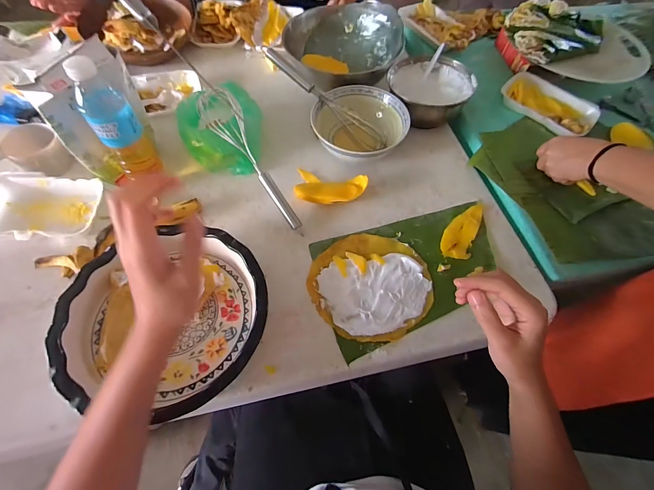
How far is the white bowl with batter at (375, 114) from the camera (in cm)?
58.9
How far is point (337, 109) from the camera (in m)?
0.56
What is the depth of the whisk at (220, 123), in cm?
51.7
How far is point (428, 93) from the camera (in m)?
0.60
